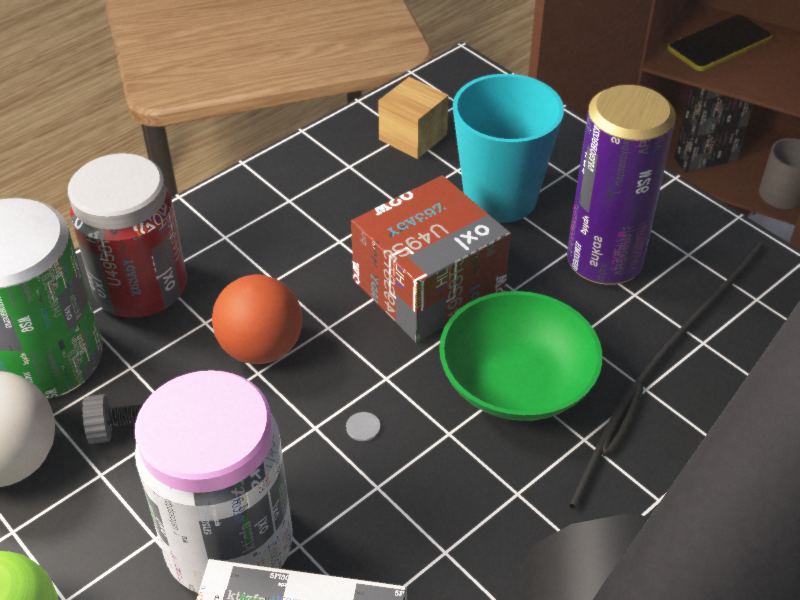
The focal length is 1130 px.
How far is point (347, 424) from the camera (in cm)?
69.3
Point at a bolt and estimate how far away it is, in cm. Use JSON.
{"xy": [105, 417], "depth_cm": 67.4}
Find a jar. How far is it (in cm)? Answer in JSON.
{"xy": [213, 474], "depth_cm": 53.3}
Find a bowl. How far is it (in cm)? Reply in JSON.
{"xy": [520, 355], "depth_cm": 72.8}
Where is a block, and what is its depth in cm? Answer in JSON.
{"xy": [413, 117], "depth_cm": 84.1}
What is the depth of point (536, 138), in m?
0.752
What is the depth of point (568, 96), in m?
1.588
